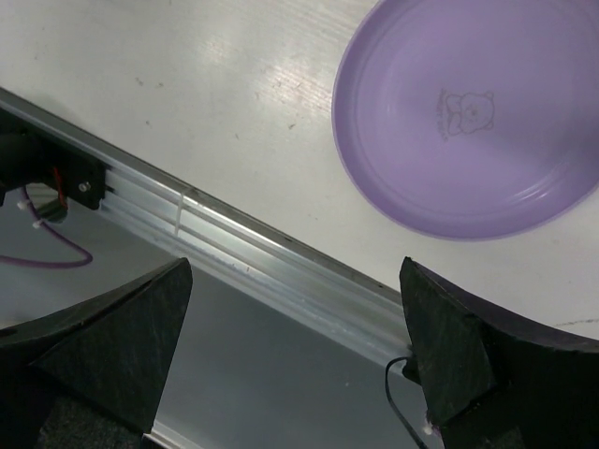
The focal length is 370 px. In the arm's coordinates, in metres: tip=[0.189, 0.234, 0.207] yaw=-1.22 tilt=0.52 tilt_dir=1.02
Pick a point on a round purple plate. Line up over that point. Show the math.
Round purple plate: at (466, 98)
Spot straight below the gripper: (380, 146)
Error right in the image ~ 0.061 m
Error up in the image ~ 0.043 m
Image right, in the arm's axes = (cos(yaw), sin(yaw)) = (cos(-1.22), sin(-1.22)) = (0.344, -0.939)
Image up, in the arm's axes = (-sin(yaw), cos(yaw)) = (0.939, 0.344)
Move = error right * image right + error up * image up = 0.061 * (0.344, -0.939) + 0.043 * (0.939, 0.344) = (0.061, -0.042) m
New position = tip + move = (0.189, 0.234) + (0.061, -0.042) = (0.250, 0.192) m
Distance to move = sqrt(0.061**2 + (-0.042)**2) = 0.074 m
Lined up already (within 0.02 m)? 0.074 >= 0.02, so no
